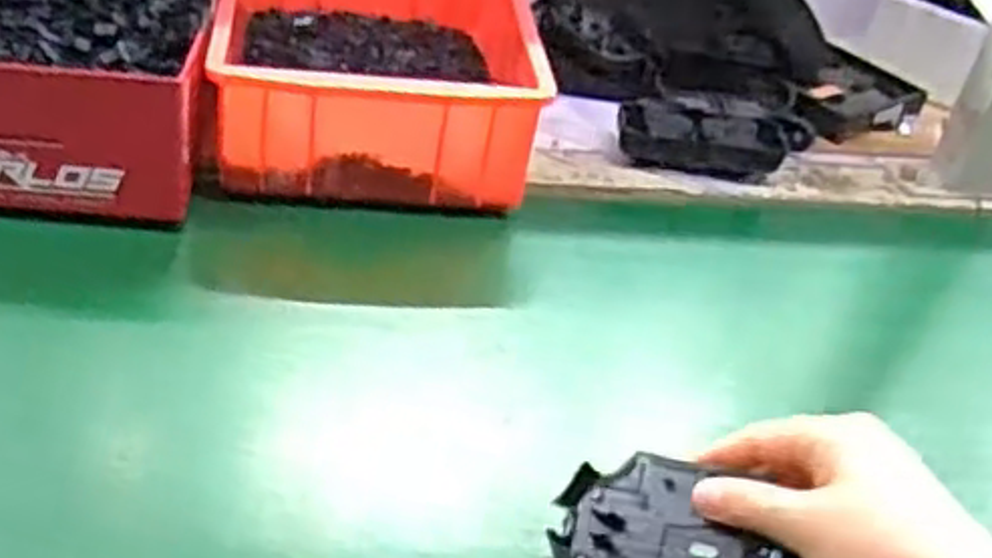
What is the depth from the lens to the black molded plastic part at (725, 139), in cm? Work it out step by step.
Edge pixels: (617, 115), (810, 144)
Actual size parallel to the image plane: about 13.5 cm
Size in pixels = sqrt((810 - 617)^2 + (144 - 115)^2) = 195 px
Focal length: about 1150 px
Distance from the camera = focal length * actual size / size in pixels = 1150 * 13.5 / 195 = 79.6 cm
